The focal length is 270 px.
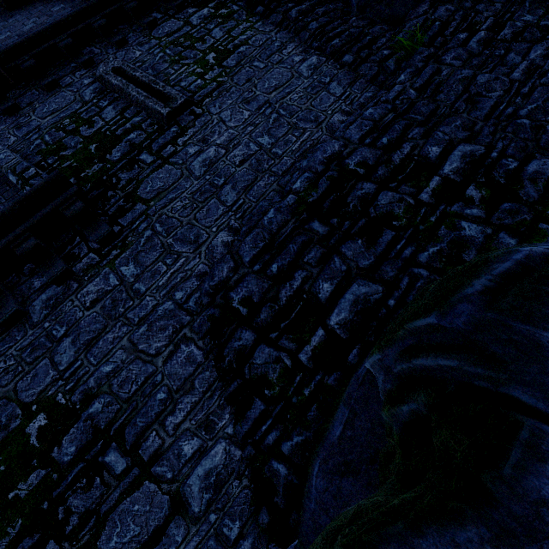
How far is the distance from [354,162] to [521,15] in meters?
5.15

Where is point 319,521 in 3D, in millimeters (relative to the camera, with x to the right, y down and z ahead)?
(429, 2356, 2613)

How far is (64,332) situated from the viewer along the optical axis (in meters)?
4.07

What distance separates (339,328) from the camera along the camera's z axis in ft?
11.4

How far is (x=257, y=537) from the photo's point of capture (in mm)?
3064

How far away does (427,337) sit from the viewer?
191 centimetres

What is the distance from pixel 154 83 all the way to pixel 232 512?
7.80m

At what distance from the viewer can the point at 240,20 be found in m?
7.13

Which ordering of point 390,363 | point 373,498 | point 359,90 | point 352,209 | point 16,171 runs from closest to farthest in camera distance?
1. point 373,498
2. point 390,363
3. point 352,209
4. point 16,171
5. point 359,90

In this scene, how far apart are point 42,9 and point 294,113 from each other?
23.7ft

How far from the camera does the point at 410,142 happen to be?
4.57 metres

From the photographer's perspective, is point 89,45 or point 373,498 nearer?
point 373,498

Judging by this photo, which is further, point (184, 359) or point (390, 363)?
point (184, 359)

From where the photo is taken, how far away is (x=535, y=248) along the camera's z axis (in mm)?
1832

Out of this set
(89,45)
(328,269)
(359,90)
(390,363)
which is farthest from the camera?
(89,45)

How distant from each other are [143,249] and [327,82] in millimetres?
5261

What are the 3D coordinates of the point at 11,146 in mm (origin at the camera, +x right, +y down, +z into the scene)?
(-5403, -2635, 5641)

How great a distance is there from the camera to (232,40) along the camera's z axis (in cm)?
679

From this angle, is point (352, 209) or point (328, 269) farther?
point (352, 209)

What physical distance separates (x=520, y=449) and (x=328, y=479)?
2.01 metres

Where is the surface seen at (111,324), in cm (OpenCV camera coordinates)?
(-242, 75, 408)

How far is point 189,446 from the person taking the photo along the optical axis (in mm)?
3434

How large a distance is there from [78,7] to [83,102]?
10.2 feet
